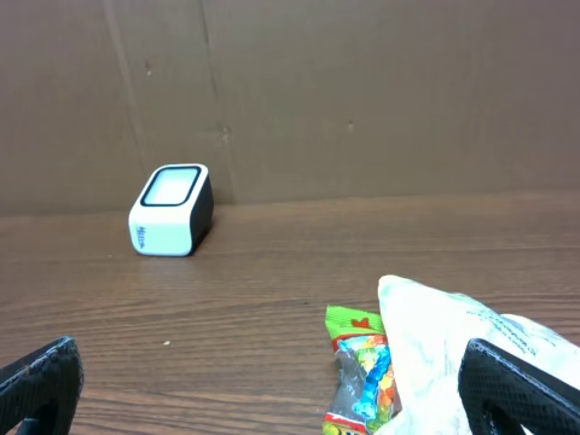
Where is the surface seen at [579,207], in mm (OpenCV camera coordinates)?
(380, -14, 533)

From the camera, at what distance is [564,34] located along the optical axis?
51.0 centimetres

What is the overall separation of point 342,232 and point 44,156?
20.95 inches

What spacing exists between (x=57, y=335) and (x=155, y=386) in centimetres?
14.6

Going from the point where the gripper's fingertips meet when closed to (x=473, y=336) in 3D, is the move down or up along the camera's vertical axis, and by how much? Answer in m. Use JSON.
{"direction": "down", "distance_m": 0.035}

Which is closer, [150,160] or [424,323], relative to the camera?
[424,323]

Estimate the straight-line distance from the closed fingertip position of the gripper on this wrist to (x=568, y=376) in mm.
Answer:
224

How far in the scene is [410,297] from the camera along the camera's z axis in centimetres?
27.6

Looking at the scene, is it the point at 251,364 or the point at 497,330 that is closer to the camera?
the point at 497,330

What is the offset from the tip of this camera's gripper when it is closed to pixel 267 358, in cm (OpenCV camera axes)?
(-1.4, 8.8, 24.6)

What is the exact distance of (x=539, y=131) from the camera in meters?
0.56

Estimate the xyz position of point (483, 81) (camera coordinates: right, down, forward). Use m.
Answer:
(0.262, -0.184, 0.542)

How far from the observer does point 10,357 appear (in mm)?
367

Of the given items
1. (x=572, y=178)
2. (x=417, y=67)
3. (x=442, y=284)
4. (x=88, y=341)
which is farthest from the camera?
(x=572, y=178)

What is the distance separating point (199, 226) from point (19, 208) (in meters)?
0.43

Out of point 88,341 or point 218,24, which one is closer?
point 88,341

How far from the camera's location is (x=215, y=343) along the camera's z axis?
361mm

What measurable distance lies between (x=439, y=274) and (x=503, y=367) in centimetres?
36.6

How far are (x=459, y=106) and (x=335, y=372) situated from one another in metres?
0.42

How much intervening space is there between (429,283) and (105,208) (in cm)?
55.7

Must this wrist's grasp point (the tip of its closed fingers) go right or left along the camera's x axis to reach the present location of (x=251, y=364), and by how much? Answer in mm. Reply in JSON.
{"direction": "left", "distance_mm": 27}

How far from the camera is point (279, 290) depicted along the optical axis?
0.43m

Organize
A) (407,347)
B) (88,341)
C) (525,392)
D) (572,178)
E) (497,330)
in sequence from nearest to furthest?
(525,392)
(497,330)
(407,347)
(88,341)
(572,178)

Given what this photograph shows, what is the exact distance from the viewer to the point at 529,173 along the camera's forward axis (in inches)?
23.13

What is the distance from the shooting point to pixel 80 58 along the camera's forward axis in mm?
581

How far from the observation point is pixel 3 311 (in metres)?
0.44

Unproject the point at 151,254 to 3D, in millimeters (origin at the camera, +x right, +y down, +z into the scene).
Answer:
(-186, 50, 518)
